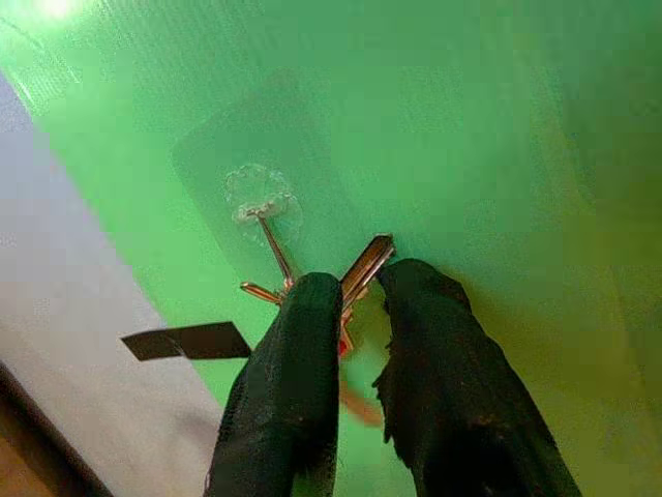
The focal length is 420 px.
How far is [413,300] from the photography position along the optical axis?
89 millimetres

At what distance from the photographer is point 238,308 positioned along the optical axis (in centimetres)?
13.8

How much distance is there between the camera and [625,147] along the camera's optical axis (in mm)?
66

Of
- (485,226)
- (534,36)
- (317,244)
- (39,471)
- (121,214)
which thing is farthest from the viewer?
(39,471)

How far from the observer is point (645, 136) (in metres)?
0.064

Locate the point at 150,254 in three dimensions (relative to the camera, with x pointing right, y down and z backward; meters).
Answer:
(-0.064, 0.004, -0.150)

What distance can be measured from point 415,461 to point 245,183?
3.05 inches

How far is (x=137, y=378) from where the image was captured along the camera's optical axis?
0.217 m

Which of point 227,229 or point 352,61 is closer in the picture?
point 352,61

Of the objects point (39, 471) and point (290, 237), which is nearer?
point (290, 237)

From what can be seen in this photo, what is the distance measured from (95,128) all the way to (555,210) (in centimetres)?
13.2

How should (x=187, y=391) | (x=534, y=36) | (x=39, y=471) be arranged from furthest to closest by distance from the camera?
(x=39, y=471) → (x=187, y=391) → (x=534, y=36)

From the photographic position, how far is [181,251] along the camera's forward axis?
140 mm

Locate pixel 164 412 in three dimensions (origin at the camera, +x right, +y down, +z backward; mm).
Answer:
(-87, 89, -219)

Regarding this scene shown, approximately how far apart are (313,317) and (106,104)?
94mm

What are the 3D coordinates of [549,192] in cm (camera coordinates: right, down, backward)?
(4.0, -0.9, -7.6)

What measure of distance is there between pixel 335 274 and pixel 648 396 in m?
0.073

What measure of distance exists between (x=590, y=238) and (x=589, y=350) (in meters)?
0.026

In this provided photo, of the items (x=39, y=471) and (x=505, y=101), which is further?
(x=39, y=471)

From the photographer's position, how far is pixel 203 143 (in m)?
0.113

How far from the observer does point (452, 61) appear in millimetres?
73

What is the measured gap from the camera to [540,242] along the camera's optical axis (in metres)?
0.081
